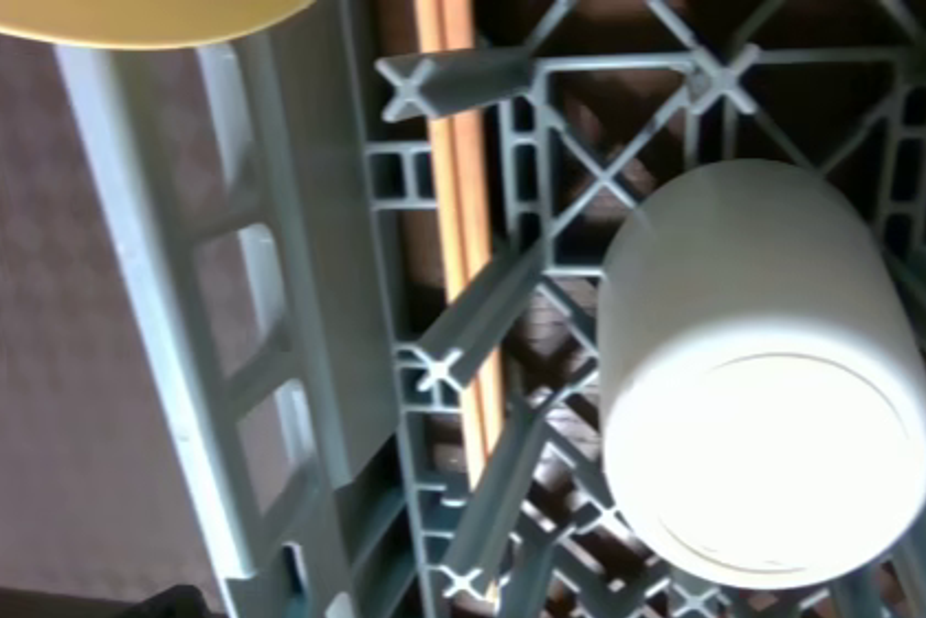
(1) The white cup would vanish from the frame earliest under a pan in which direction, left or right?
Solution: left
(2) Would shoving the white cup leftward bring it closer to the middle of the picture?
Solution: yes
